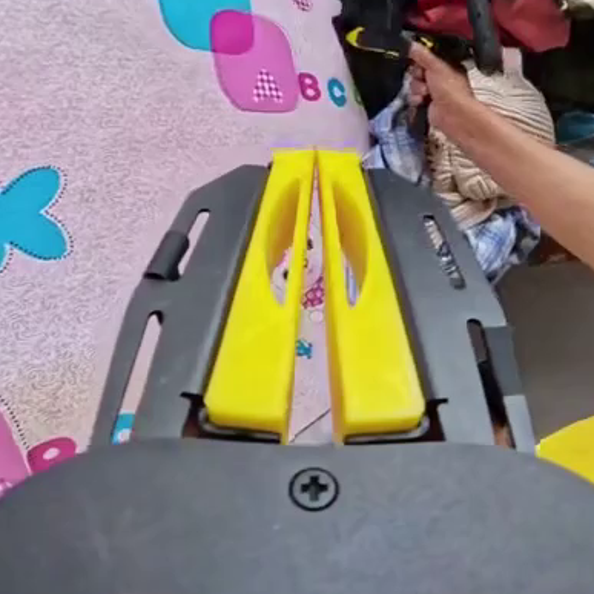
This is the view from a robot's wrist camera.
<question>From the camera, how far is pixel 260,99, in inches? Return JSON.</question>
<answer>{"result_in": 18.2}</answer>
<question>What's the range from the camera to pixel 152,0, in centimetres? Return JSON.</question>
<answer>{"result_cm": 35.1}</answer>
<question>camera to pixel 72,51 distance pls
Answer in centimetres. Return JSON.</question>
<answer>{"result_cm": 30.3}</answer>
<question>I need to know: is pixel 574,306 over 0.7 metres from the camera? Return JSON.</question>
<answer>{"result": true}</answer>
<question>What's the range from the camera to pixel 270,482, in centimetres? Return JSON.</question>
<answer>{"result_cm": 5.8}</answer>
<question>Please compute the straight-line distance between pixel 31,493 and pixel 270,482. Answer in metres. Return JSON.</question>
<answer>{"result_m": 0.034}</answer>
